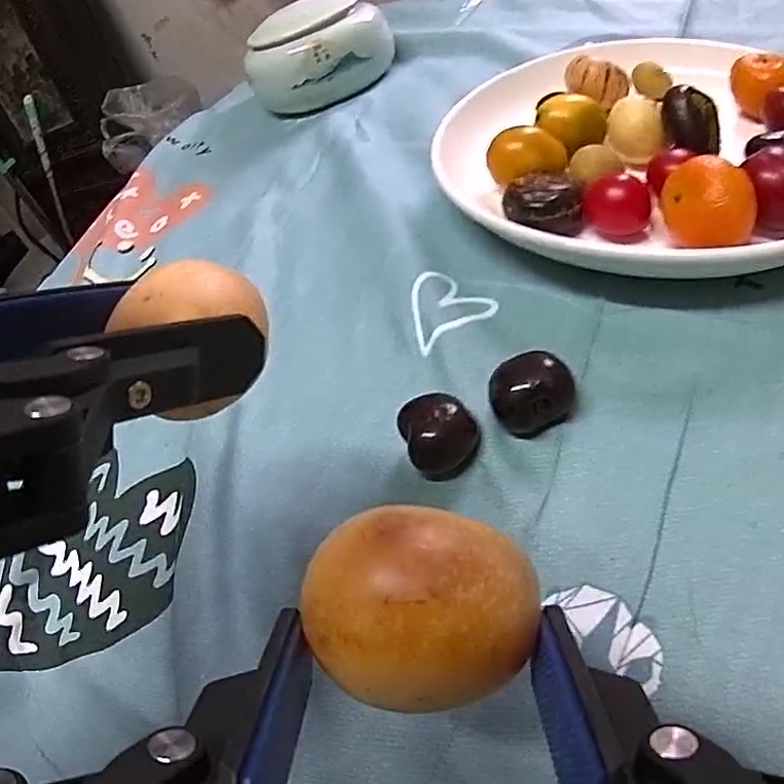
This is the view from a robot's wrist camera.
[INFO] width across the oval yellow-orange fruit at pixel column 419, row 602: 42 millimetres
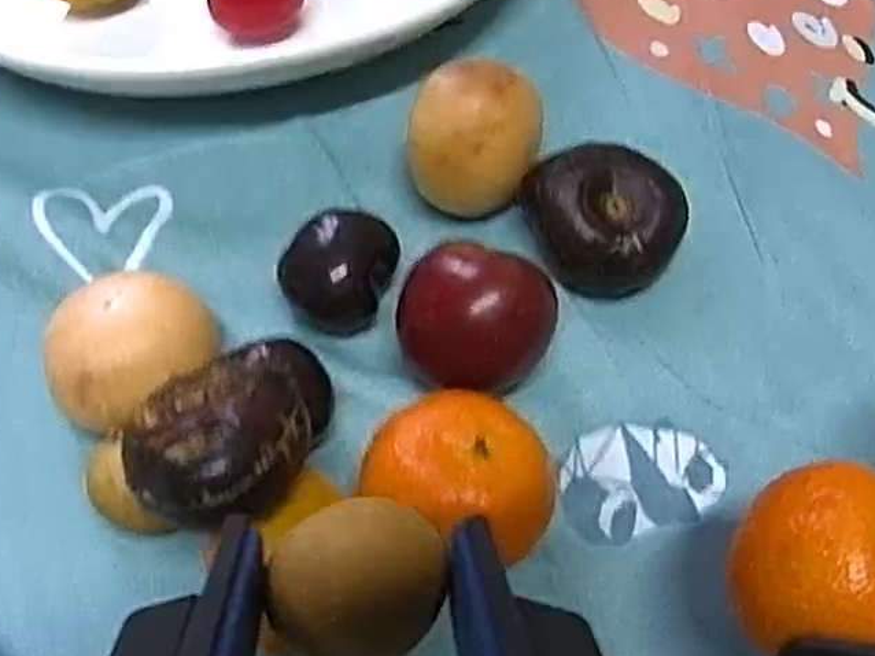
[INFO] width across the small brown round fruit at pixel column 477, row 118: 38 millimetres
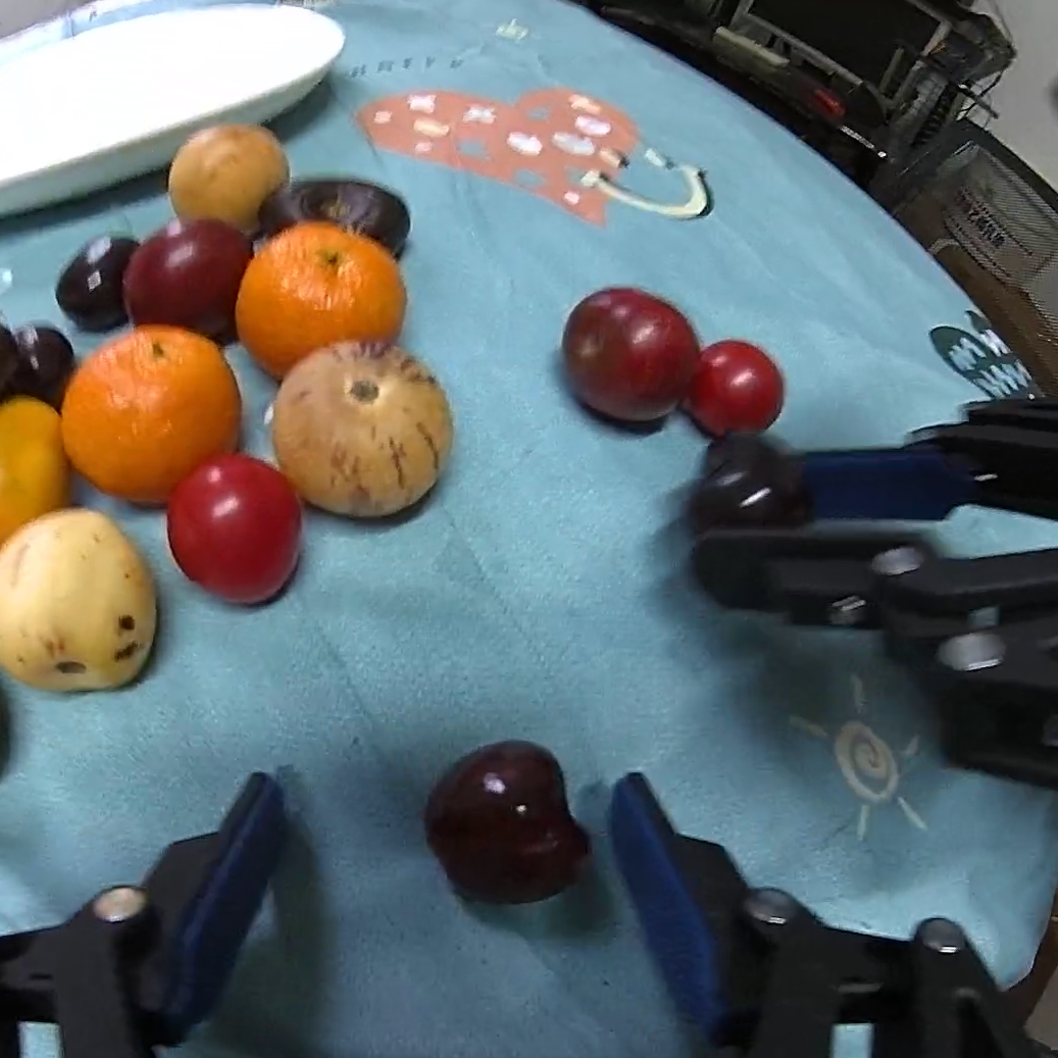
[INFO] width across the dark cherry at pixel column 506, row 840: 26 millimetres
